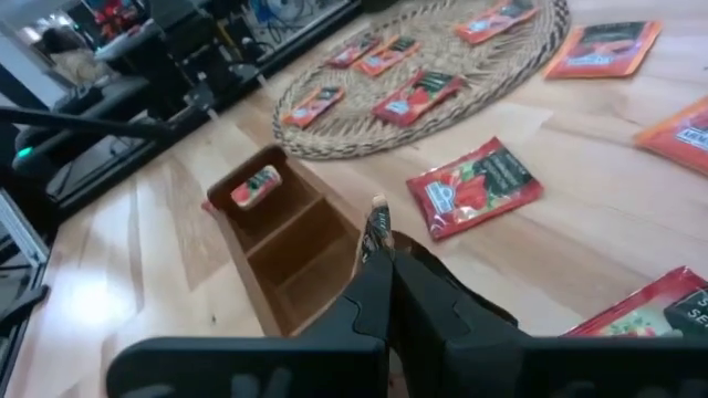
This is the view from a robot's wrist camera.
Query: i need the depth for the spot at pixel (409, 135)
Round it.
Result: Roughly 13 inches.
Query: i need the depth for the spot at pixel (453, 155)
Round it.
Result: Roughly 11 inches.
Query: i need the depth for the spot at pixel (82, 346)
Round it.
Result: Roughly 13 inches.
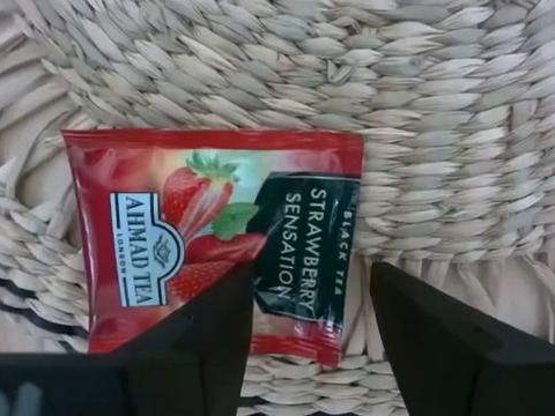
Query: i need the depth for the spot at pixel (411, 250)
Round it.
Result: Roughly 4 inches.
Query: i need the depth for the spot at pixel (258, 116)
Round it.
Result: Roughly 4 inches.
Query: i need the depth for the spot at pixel (195, 113)
Round it.
Result: Roughly 4 inches.
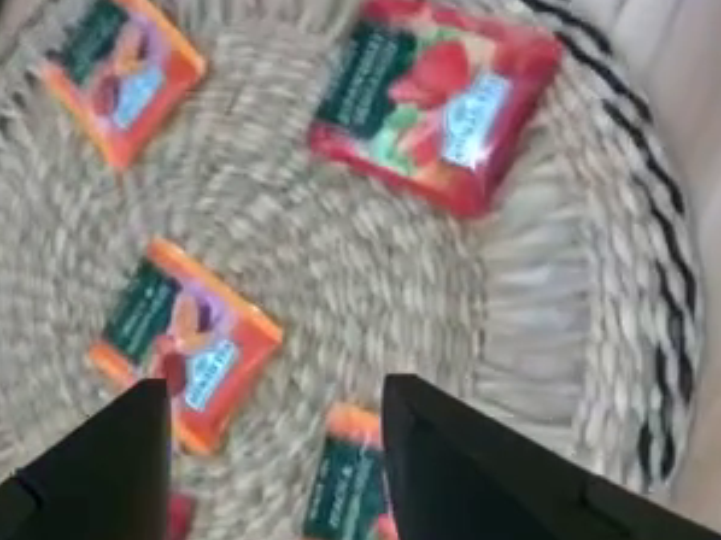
Query: i need the depth for the spot at pixel (215, 379)
Round it.
Result: Roughly 12 inches.
Query: i need the depth for the spot at pixel (473, 10)
Round it.
Result: Roughly 11 inches.
Query: i need the depth for the spot at pixel (249, 145)
Round it.
Result: Roughly 13 inches.
